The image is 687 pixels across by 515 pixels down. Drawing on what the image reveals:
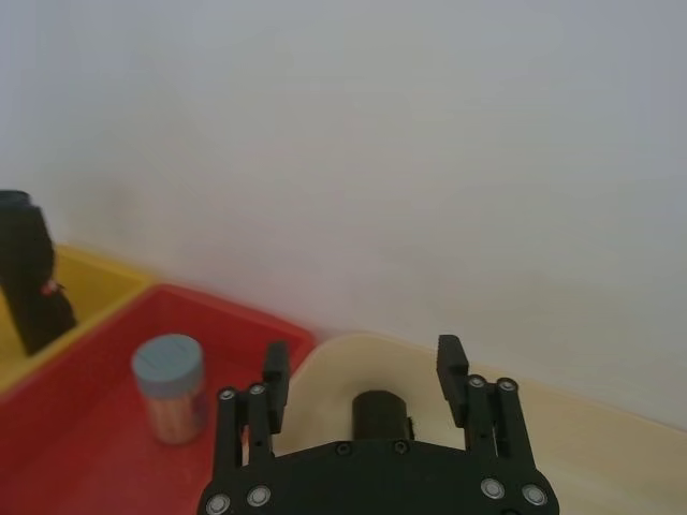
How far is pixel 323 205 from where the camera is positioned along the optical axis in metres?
0.341

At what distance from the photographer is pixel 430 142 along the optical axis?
289 mm

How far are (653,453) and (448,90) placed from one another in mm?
313

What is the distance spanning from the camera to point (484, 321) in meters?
0.338

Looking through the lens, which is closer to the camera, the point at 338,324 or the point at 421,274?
the point at 421,274

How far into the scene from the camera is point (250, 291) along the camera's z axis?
412 mm

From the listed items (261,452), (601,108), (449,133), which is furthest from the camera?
(449,133)

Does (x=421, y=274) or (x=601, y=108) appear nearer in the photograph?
(x=601, y=108)

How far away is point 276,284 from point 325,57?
7.96 inches

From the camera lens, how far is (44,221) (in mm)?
342

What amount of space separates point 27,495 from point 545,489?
0.360 meters

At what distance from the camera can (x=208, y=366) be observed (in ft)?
1.364

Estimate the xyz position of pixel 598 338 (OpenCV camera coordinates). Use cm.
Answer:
(18.9, 6.1, 31.2)

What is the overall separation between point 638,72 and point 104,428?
455 millimetres

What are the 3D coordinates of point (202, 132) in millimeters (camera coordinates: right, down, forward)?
(-117, -103, 350)

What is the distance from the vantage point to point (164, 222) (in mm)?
412

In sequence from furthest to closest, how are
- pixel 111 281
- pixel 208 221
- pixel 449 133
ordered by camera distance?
pixel 111 281 > pixel 208 221 > pixel 449 133

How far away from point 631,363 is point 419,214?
193mm

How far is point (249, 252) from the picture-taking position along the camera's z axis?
39.1cm

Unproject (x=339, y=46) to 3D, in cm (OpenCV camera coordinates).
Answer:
(-0.3, -14.0, 28.1)

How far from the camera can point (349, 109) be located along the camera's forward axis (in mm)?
299

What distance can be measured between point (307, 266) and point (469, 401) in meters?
0.246

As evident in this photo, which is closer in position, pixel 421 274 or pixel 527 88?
pixel 527 88
